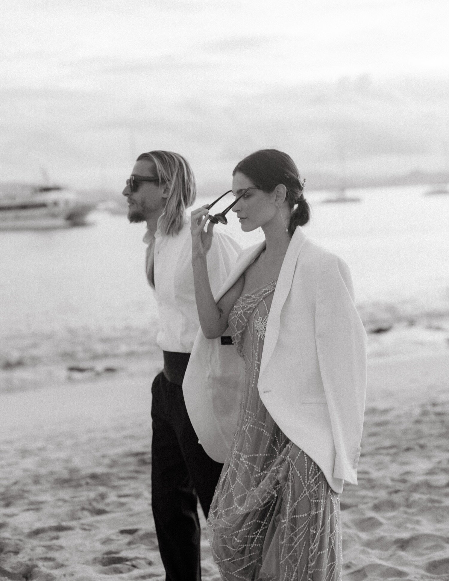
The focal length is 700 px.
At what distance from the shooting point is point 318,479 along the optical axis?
2256 millimetres

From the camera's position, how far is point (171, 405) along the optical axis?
3025 mm

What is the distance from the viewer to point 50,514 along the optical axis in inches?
175

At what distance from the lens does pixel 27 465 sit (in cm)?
561

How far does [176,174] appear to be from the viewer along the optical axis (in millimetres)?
3129

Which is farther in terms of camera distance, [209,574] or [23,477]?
[23,477]

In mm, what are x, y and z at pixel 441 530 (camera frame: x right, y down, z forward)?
(1205, 1327, 3896)

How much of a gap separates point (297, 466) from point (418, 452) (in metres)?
3.38

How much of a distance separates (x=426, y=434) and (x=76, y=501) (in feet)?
9.66

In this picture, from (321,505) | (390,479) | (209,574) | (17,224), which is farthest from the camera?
(17,224)

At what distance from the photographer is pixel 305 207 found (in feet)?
8.31

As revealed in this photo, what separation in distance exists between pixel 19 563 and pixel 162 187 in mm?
2114

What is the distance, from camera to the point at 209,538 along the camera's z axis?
8.17ft

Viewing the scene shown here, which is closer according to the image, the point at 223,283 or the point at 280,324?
the point at 280,324

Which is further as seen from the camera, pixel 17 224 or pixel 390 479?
pixel 17 224

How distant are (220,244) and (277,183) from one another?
66 centimetres

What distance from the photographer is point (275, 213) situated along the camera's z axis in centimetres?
248

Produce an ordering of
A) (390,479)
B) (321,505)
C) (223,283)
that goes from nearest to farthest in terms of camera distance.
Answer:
(321,505) → (223,283) → (390,479)

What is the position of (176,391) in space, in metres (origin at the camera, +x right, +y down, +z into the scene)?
(-0.21, 0.43, 3.01)

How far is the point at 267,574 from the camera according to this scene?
2.36m

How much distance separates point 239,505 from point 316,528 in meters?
0.29

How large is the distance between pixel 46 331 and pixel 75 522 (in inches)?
570

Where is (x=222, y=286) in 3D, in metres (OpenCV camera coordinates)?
(-0.01, -0.02, 2.68)
